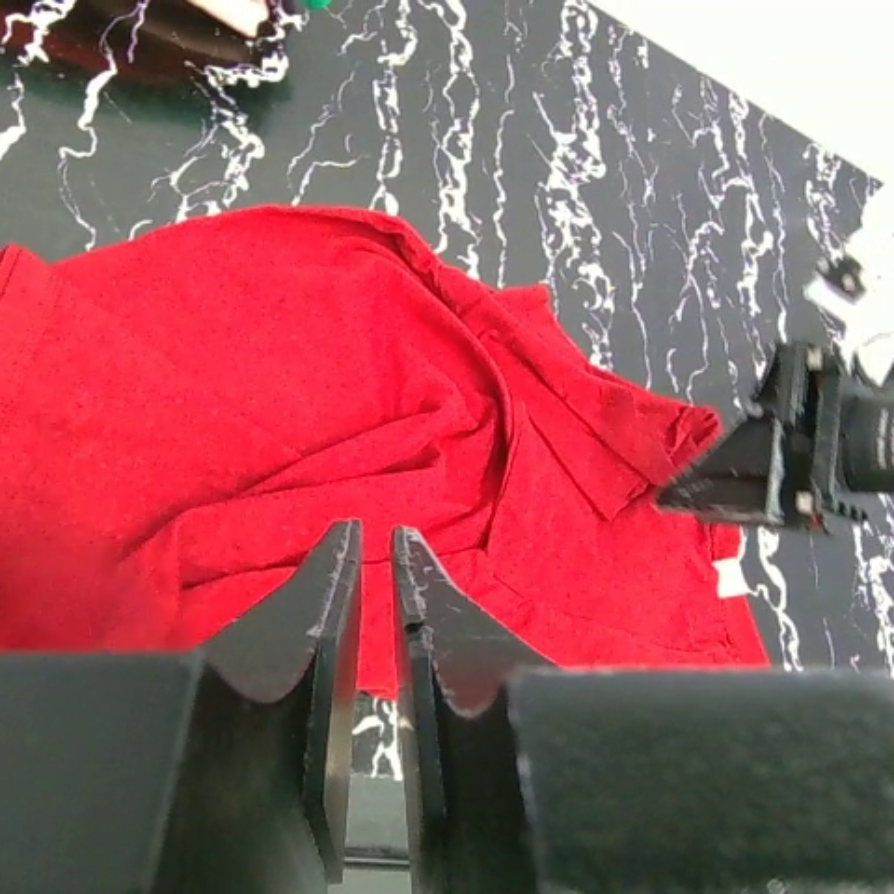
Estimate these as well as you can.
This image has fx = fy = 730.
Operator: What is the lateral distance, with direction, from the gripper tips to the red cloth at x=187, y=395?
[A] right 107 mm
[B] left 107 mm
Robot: B
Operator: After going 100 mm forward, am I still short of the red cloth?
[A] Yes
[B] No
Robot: A
